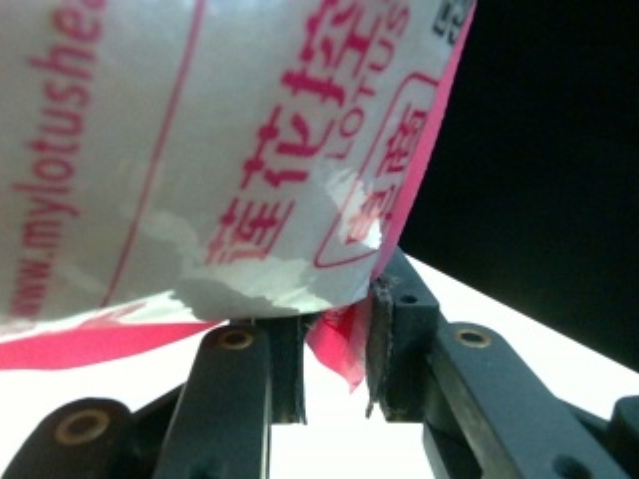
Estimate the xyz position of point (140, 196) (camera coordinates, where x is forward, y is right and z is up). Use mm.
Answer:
(48, -21, 5)

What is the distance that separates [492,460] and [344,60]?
0.168 ft

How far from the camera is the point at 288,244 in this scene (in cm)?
6.4

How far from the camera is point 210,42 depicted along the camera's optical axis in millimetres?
42

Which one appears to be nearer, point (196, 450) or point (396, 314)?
point (196, 450)

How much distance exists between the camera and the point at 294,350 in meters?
0.079

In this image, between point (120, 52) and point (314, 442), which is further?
point (314, 442)

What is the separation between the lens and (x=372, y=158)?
62 mm

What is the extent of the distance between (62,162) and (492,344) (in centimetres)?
6.6

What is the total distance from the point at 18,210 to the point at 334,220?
40 millimetres

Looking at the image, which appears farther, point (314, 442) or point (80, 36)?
point (314, 442)

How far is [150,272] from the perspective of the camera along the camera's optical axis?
56 millimetres

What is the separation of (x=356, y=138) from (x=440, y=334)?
1.44 inches

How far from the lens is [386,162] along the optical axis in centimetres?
6.5

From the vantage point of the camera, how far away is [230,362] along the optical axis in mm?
65

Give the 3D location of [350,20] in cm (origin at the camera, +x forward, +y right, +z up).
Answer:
(4.8, 0.3, 2.4)

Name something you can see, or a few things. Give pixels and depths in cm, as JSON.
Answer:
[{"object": "printed bag wall", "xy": [148, 150], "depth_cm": 4.5}]

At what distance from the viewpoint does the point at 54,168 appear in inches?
1.66
